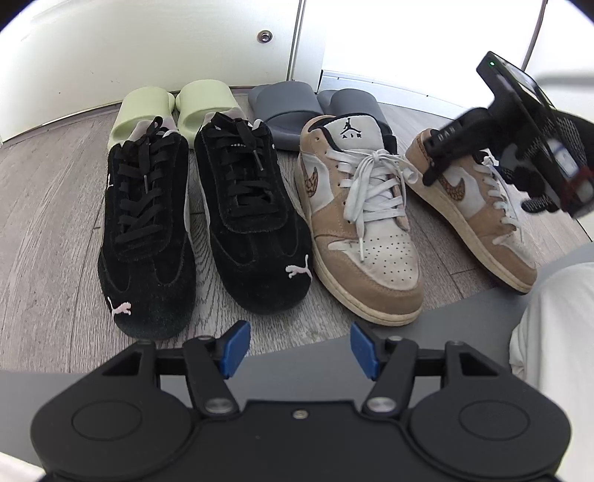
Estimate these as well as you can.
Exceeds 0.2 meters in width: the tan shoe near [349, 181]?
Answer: no
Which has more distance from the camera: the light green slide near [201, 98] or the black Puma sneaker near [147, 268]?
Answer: light green slide
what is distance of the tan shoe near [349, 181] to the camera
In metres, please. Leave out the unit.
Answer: 0.235
